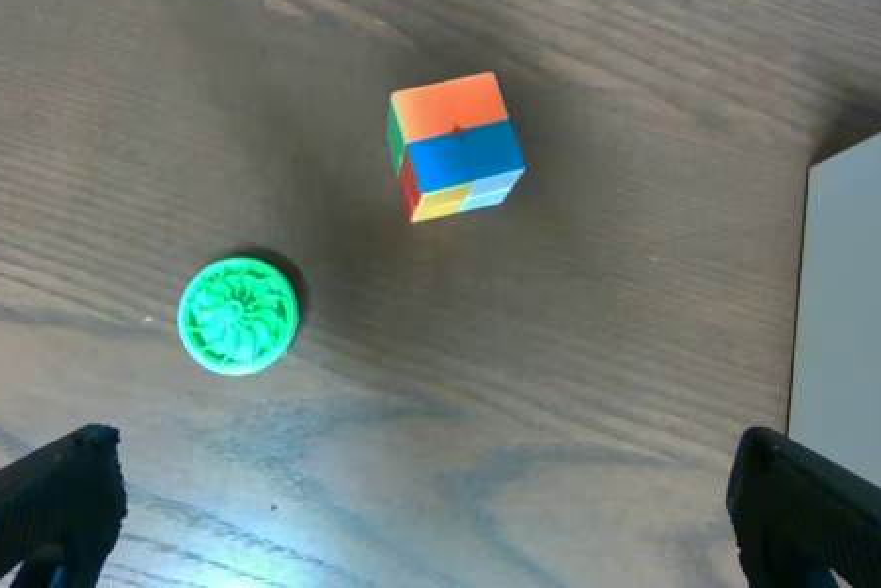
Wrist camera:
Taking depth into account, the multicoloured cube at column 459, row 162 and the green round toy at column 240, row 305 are 4.5 in apart.
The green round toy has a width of 2.0 in.
